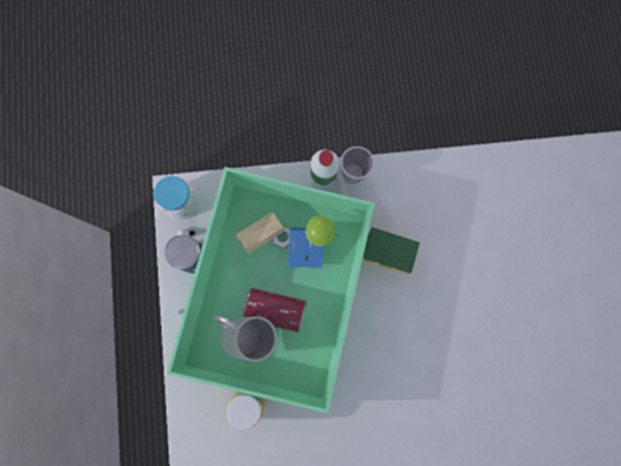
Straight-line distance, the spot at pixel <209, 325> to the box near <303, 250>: 249 millimetres.
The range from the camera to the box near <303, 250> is 1038 millimetres.
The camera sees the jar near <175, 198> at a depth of 996 millimetres.
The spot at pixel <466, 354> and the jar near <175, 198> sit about 677 millimetres from each other.
